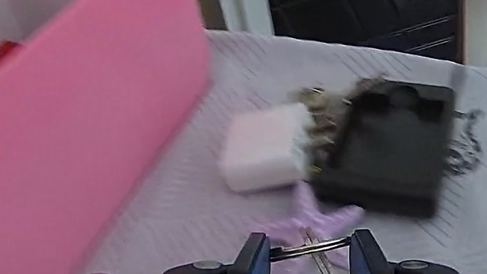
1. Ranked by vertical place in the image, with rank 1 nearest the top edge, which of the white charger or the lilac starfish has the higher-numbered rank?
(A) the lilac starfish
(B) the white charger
A
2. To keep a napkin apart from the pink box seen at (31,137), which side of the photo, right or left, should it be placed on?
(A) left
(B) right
B
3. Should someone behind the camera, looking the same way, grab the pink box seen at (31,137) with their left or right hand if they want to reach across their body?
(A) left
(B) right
B
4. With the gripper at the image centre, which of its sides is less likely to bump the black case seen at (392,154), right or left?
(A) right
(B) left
B
